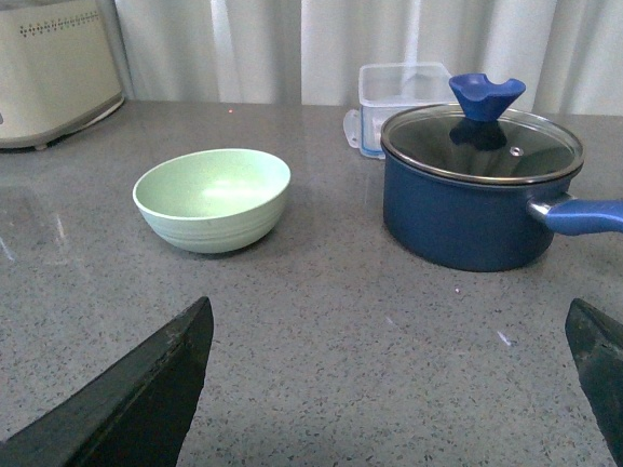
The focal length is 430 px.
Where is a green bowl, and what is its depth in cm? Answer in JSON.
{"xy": [213, 200], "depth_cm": 43.1}
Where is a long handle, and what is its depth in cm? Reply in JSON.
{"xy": [621, 224], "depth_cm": 25.7}
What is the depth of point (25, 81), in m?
0.54
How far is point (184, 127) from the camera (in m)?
0.66
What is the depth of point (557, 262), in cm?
36.4
